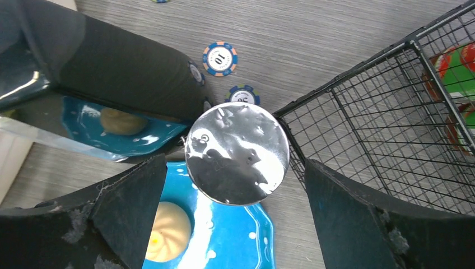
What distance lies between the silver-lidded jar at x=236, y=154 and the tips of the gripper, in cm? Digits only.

2.0

